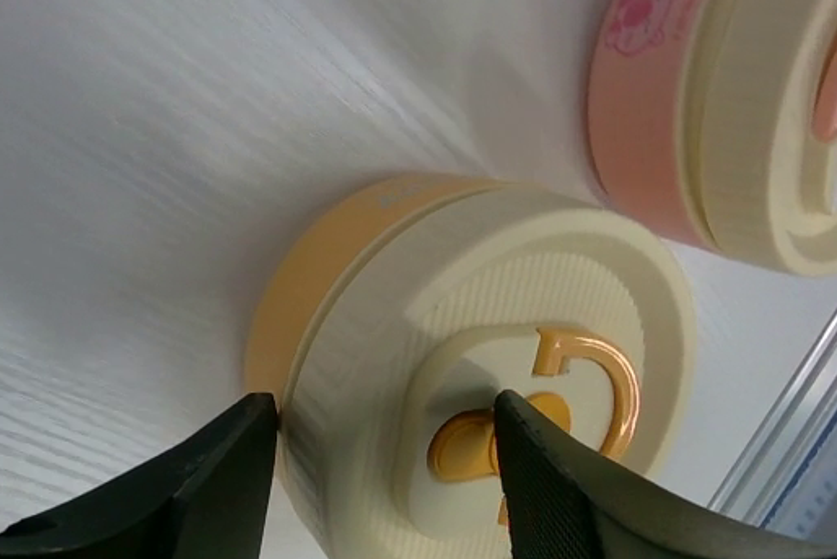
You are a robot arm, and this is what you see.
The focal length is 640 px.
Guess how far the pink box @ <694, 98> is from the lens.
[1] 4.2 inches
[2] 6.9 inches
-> 2
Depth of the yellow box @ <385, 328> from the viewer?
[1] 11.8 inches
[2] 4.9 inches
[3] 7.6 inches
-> 2
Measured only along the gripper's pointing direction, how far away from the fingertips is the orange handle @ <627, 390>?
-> 0.5 inches
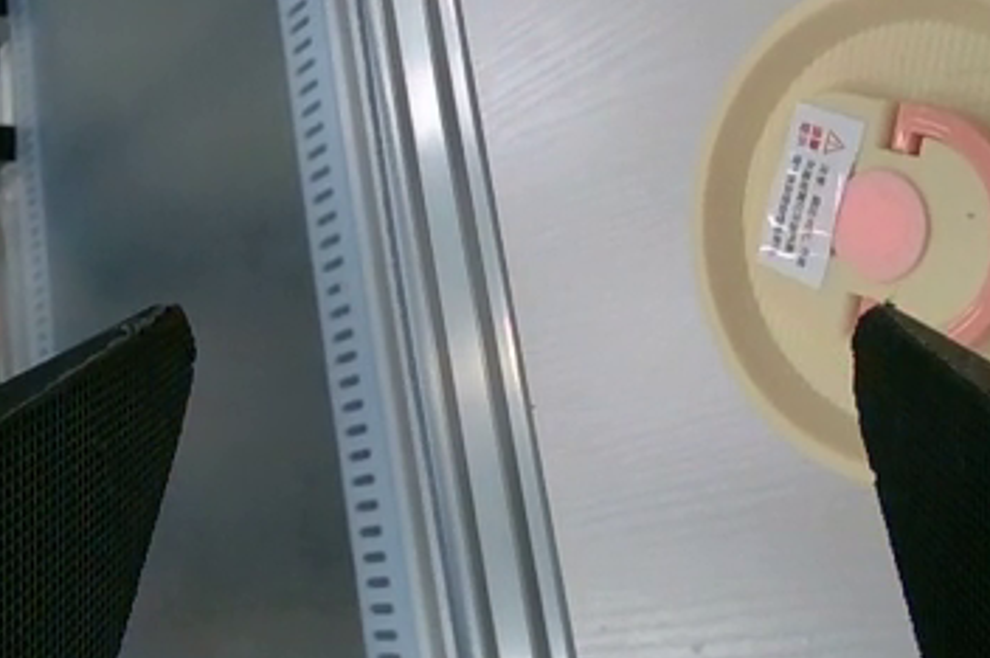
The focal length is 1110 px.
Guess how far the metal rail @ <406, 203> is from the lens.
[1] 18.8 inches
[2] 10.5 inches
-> 1
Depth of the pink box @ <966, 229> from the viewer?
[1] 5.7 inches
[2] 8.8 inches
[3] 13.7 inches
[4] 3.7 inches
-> 2
